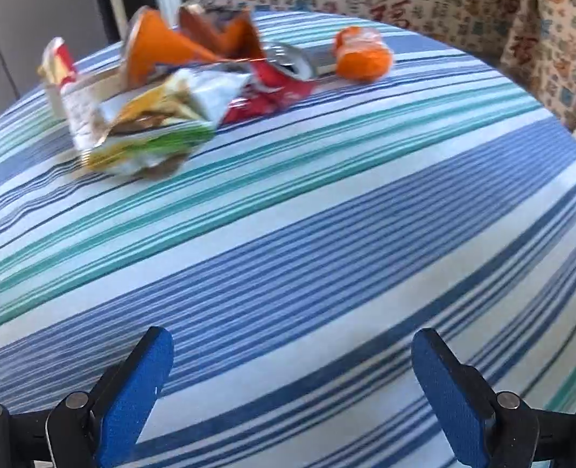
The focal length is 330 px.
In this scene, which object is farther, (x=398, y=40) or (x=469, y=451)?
(x=398, y=40)

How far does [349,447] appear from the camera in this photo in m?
0.097

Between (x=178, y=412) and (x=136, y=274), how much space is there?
6.5 centimetres

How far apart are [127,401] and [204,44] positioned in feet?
0.533

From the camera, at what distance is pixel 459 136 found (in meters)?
0.202

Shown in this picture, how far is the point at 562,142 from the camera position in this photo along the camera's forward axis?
21.2cm

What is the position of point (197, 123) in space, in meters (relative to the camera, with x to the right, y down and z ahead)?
(-0.044, -0.054, 0.151)

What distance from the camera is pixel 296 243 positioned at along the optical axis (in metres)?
0.147

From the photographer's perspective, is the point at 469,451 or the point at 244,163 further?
the point at 244,163

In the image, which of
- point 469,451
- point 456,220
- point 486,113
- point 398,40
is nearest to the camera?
point 469,451

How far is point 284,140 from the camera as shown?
0.632ft

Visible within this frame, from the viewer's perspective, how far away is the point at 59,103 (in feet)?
0.711

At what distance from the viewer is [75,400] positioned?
0.065m

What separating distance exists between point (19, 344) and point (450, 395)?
18.0cm

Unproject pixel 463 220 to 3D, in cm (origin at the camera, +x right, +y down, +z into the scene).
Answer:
(9.2, -0.7, 15.7)

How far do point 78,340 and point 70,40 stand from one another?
3.337ft

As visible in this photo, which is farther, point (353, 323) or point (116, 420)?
point (353, 323)

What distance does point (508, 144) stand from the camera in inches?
7.91

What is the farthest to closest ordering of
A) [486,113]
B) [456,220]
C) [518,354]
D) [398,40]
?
1. [398,40]
2. [486,113]
3. [456,220]
4. [518,354]

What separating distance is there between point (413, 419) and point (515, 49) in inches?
39.56

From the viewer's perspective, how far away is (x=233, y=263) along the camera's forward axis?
142 mm

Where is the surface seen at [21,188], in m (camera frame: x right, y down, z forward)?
(-0.192, -0.034, 0.181)

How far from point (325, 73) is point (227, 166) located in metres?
0.133
